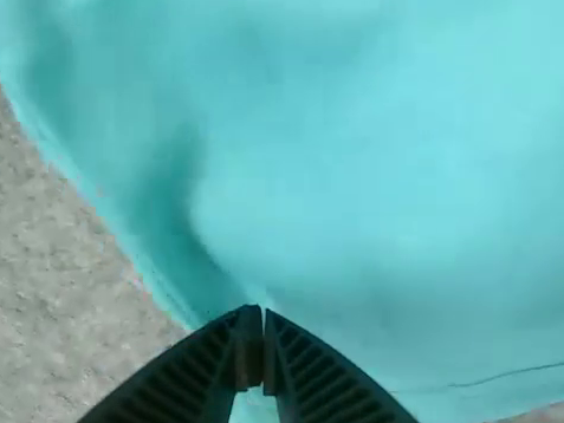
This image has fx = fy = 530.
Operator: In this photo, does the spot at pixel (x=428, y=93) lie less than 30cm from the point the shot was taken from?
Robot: Yes
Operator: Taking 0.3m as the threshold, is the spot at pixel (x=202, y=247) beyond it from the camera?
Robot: No
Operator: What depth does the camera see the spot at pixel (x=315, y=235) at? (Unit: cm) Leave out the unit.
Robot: 14.2
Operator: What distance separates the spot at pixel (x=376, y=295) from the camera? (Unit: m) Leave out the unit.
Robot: 0.143
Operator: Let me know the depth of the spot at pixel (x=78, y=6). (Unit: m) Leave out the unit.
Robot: 0.127
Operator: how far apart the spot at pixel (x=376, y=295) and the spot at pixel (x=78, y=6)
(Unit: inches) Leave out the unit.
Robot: 4.0
